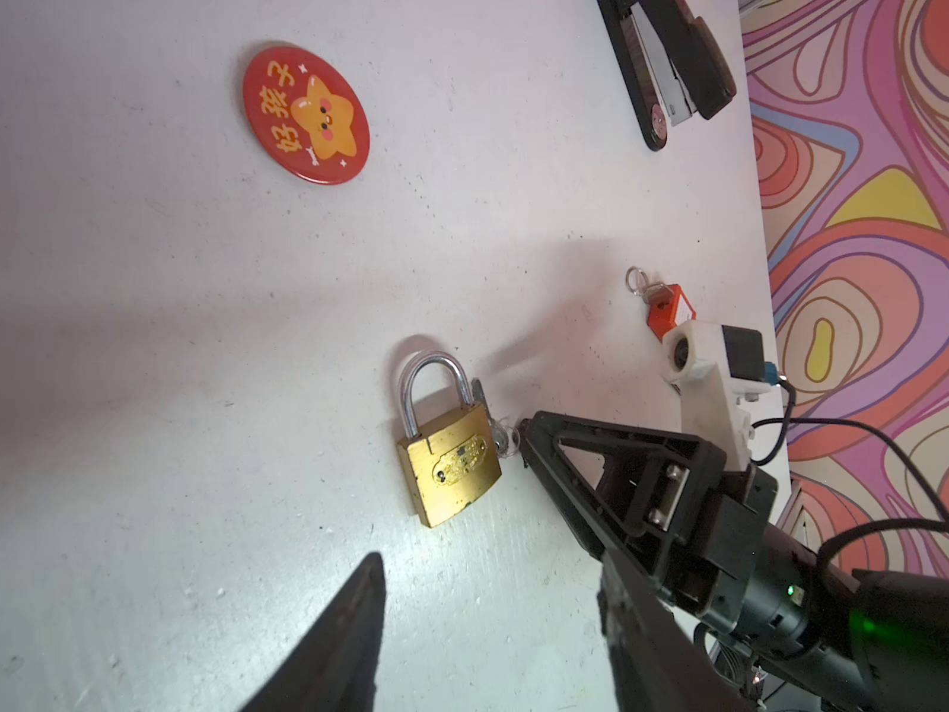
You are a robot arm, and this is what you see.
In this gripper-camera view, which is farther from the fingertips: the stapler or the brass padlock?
the stapler
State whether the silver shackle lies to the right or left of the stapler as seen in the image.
left
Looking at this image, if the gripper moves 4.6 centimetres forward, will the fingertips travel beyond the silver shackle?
nope
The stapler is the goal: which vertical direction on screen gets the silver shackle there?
up
